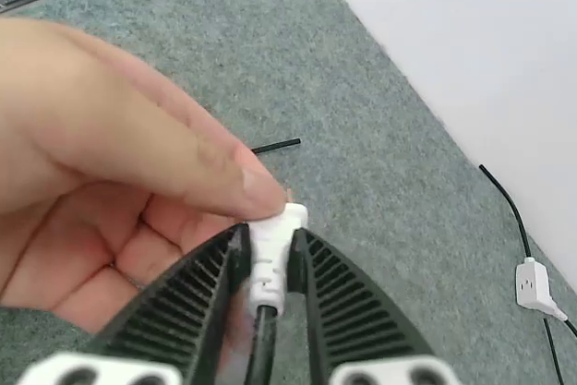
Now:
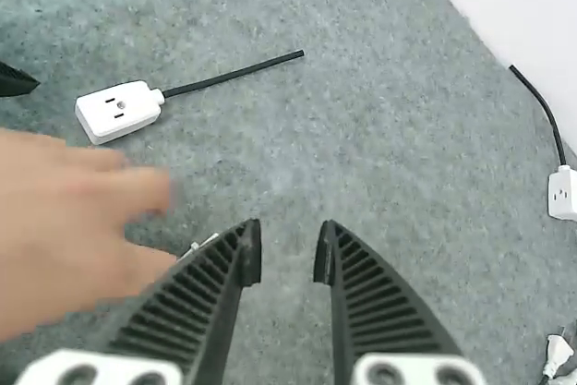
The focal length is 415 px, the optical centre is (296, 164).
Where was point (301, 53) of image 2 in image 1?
[298, 140]
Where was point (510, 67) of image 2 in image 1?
[480, 167]
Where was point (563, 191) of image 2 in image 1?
[529, 281]
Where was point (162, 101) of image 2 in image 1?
hidden
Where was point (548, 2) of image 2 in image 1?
[510, 114]
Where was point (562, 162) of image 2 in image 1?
[528, 254]
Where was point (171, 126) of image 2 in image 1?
hidden
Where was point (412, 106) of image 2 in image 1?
[392, 194]
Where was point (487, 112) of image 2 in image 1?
[460, 204]
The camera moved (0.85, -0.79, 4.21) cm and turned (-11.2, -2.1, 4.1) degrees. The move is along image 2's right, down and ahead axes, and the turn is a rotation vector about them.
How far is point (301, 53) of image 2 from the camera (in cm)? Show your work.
Match in image 1: (298, 140)
Lens distortion: small
With the camera's turn undone = (298, 140) rotated by (11.2, 2.1, -4.1) degrees = (309, 56)
Disparity in x = 309 − 301 = 8 px, too small to triangulate
Estimated depth ≈ 36.7 cm
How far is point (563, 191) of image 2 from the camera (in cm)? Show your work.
Match in image 1: (529, 281)
Lens distortion: small
With the camera's turn undone = (529, 281) rotated by (11.2, 2.1, -4.1) degrees = (547, 182)
Disparity in x = 547 − 563 = -16 px
Pixels from centre = 547 − 296 = 251 px
Depth = (focal length × move right − pixels from centre × move ahead) / disparity = (415 × 0.85 − 251 × 4.21) / (-16) = (352.75 − 1056.71) / (-16) = -703.96 / (-16) = 44.0 cm
